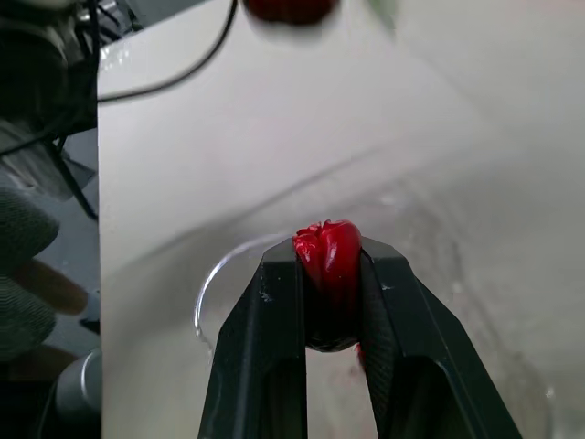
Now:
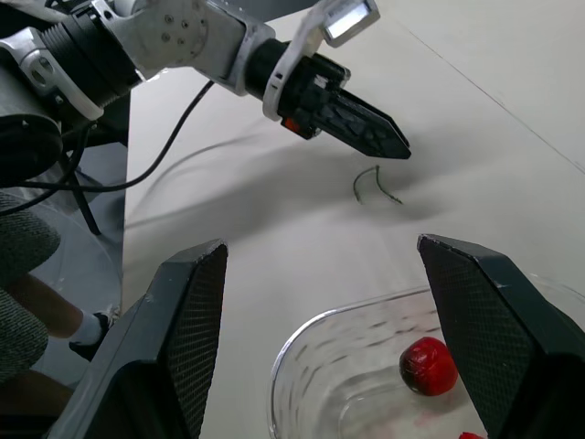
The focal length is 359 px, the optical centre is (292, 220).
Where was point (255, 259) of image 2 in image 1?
[221, 221]
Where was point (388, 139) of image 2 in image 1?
moved
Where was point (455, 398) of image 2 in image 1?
hidden
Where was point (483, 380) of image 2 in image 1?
on the gripper
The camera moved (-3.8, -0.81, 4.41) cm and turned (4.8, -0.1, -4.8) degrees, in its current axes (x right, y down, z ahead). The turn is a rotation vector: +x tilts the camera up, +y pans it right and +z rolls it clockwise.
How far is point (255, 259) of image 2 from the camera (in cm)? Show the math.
In image 1: (221, 221)
Lens distortion: small
Without the rotation = (221, 221) rotated by (-4.8, 0.1, 4.8) degrees = (220, 245)
Disparity in x = 220 - 255 = -35 px
Pixels from centre = 220 - 292 = -72 px
Depth = (focal length * move right - pixels from centre * move ahead) / disparity = (359 * (-3.8) - (-72) * 4.41) / (-35) = (-1364.2 - (-317.52)) / (-35) = -1046.68 / (-35) = 29.9 cm
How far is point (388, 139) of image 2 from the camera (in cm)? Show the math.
In image 1: it moved, so can't triangulate
Depth by eye: about 28.3 cm
